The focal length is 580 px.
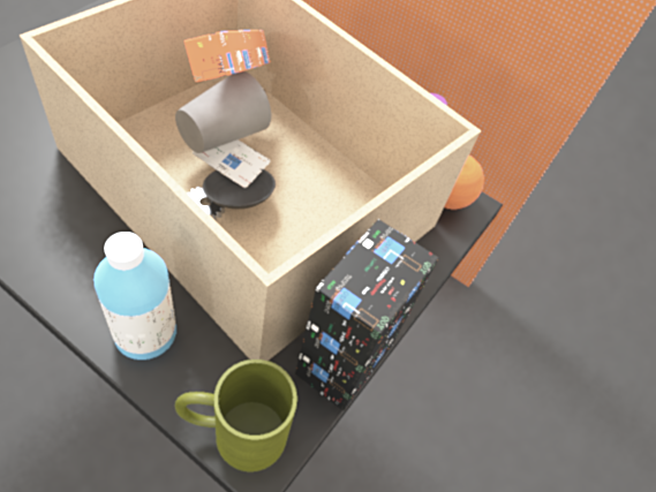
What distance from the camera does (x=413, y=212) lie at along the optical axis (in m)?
0.644

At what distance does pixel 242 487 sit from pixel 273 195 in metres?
0.355

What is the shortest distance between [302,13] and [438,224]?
0.315 m

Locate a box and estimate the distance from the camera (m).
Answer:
[361, 311], 0.462 m

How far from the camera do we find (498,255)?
1556 millimetres

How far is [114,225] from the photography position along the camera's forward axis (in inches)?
27.18

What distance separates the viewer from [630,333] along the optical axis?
57.98 inches

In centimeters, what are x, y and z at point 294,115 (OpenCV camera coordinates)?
(-4.8, -18.8, 83.6)

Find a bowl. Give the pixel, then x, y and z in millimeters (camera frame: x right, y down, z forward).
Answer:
(236,192), at (-113, -66, 720)

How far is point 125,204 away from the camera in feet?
2.147

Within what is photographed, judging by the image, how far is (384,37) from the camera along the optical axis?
115.8cm

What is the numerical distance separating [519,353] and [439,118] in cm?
91.3

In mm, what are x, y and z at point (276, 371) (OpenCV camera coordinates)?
(-46, 111, 512)

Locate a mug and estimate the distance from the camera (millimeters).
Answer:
[249,411], 583 millimeters

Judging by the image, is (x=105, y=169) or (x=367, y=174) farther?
(x=367, y=174)

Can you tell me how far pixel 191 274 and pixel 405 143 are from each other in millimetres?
297

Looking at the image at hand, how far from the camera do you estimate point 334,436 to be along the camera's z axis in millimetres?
1220

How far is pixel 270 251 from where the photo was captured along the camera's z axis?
27.43 inches

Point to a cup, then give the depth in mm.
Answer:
(224, 113), 690 mm
